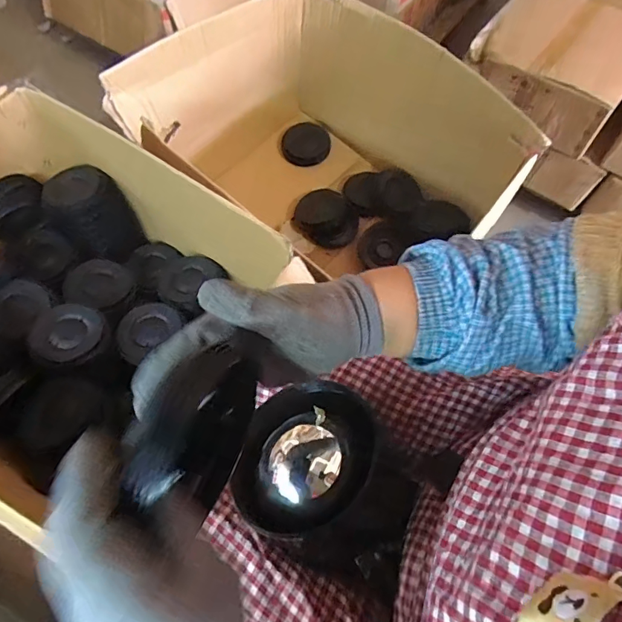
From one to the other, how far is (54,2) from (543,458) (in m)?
2.088

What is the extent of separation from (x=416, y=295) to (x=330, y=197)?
79.6cm

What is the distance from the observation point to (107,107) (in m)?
0.835

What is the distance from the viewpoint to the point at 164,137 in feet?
3.222

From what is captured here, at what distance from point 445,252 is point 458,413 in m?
0.172

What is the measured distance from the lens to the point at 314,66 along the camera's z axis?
1007 mm

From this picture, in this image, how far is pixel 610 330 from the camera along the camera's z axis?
0.266m

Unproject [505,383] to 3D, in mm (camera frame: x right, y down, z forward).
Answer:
(180, 67, 412)

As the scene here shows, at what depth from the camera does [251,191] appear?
1128mm

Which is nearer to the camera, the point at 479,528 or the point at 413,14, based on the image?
the point at 479,528

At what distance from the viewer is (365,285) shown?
1.020 ft

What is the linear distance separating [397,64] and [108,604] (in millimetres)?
1033

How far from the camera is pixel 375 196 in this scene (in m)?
1.072

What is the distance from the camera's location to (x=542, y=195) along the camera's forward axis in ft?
4.961

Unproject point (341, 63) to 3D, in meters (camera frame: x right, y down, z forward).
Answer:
(0.067, -0.545, 0.985)

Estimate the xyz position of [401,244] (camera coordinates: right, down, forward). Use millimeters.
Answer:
(213, -156, 1048)

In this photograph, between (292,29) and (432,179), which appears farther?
(432,179)

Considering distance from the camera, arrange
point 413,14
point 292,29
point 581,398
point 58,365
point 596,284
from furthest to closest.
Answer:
1. point 413,14
2. point 292,29
3. point 58,365
4. point 596,284
5. point 581,398

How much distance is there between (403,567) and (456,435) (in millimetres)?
123

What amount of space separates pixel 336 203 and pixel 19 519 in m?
0.856

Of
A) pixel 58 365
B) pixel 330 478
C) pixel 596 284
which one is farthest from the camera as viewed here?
pixel 58 365

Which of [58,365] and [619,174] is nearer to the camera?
[58,365]

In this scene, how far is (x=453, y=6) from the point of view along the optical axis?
2.155 metres
